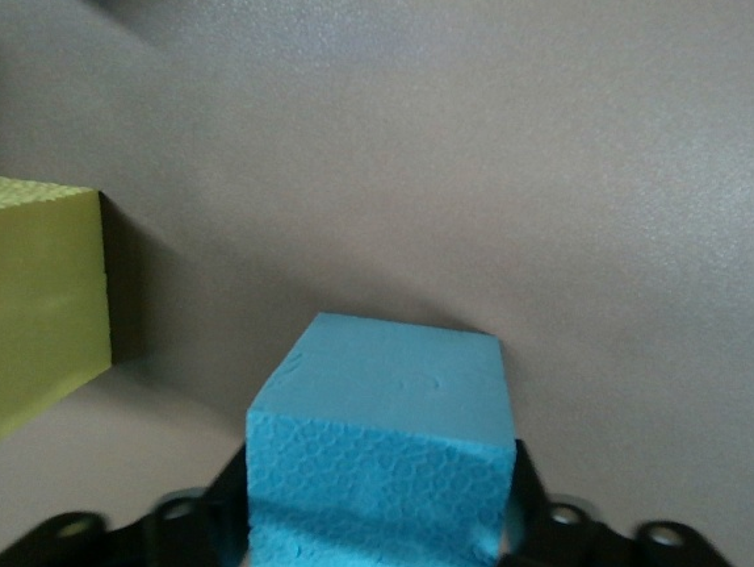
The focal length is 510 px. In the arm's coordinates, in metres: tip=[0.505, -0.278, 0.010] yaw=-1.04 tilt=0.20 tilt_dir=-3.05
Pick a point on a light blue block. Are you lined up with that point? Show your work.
Light blue block: at (377, 466)
Where the gripper would land: (392, 445)
Offset right in the image ~ 0.006 m, after correcting for the viewing angle (in raw pixels, the point is left of the landing spot)
Offset up in the image ~ 0.036 m, after correcting for the viewing angle (in raw pixels, the point is below the landing spot)
Image right, in the arm's axes = (cos(yaw), sin(yaw)) = (cos(-1.04), sin(-1.04)) = (0.506, -0.862)
Image up, in the arm's axes = (-sin(yaw), cos(yaw)) = (0.862, 0.506)
Move = offset right * image right + offset up * image up = 0.006 * (0.506, -0.862) + 0.036 * (0.862, 0.506) = (0.034, 0.013) m
Goal = tip + move = (0.505, -0.278) + (0.034, 0.013) = (0.539, -0.265) m
Distance to move = sqrt(0.034**2 + 0.013**2) = 0.036 m
Lined up (within 0.02 m)? 0.036 >= 0.02, so no
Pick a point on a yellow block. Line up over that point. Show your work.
Yellow block: at (38, 296)
Where the gripper would land: (392, 445)
Offset right in the image ~ -0.096 m
Offset up in the image ~ 0.063 m
Image right, in the arm's axes = (cos(yaw), sin(yaw)) = (cos(-1.04), sin(-1.04)) = (0.506, -0.862)
Image up, in the arm's axes = (-sin(yaw), cos(yaw)) = (0.862, 0.506)
Move = offset right * image right + offset up * image up = -0.096 * (0.506, -0.862) + 0.063 * (0.862, 0.506) = (0.006, 0.115) m
Goal = tip + move = (0.505, -0.278) + (0.006, 0.115) = (0.511, -0.163) m
Distance to move = sqrt(0.006**2 + 0.115**2) = 0.115 m
Lined up to begin with (within 0.02 m)? 0.115 >= 0.02, so no
